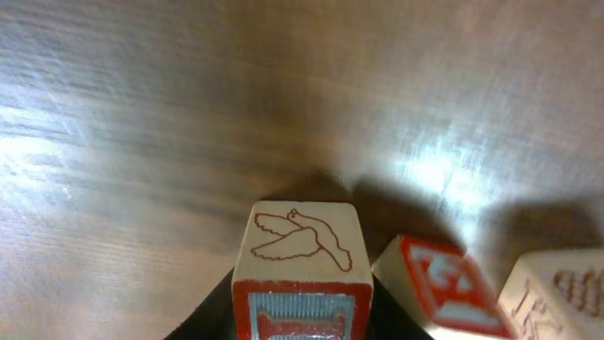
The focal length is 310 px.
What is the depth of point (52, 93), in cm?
7.2
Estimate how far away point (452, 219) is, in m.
0.096
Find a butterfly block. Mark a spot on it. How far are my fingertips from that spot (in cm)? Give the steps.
Where the fingertips would meet: at (298, 281), depth ≈ 9.5 cm
Butterfly block: at (303, 279), depth ≈ 6.7 cm
Forward = object depth − fingertip depth = 6.7 − 9.5 = -2.8 cm
Right of the fingertips ≈ 0.1 cm
Down from the fingertips ≈ -1.1 cm
Total distance = √(forward² + right² + down²) = √((-2.8)² + 0.1² + (-1.1)²) = 3.0 cm
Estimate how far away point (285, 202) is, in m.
0.090
